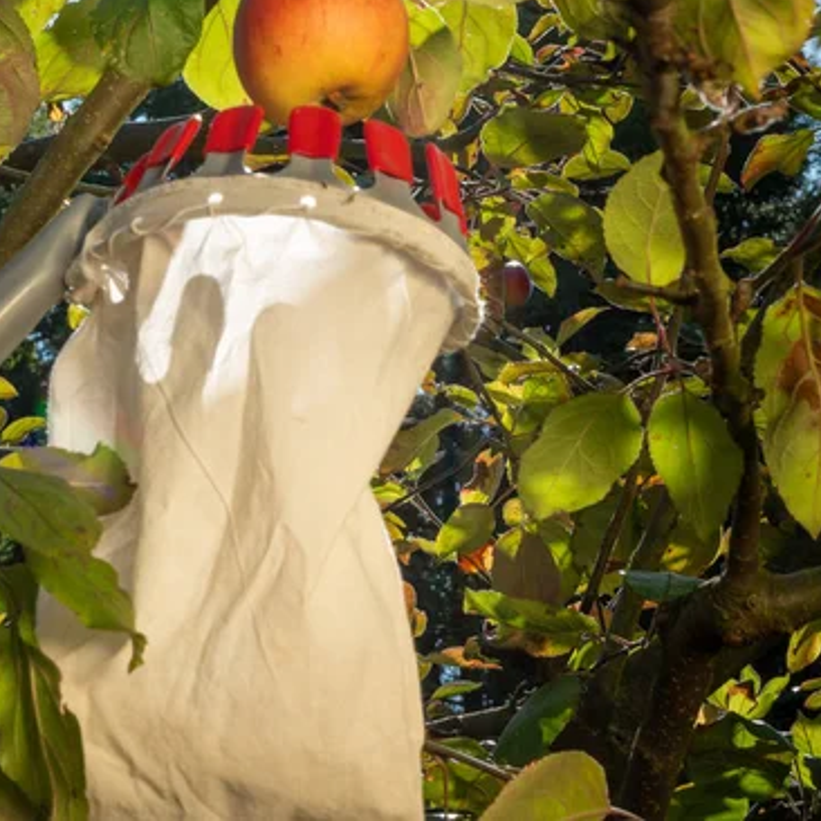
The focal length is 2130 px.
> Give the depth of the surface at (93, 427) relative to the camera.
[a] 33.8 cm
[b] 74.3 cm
b
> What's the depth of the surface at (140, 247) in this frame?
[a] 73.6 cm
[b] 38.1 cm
a
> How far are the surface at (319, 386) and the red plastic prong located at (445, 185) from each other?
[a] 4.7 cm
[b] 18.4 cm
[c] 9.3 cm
c
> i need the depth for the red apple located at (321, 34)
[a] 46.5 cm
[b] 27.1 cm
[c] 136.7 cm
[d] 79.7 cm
d
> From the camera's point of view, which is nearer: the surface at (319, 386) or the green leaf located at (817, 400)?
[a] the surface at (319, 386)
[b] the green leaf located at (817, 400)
a
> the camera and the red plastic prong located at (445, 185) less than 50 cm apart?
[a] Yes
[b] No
b
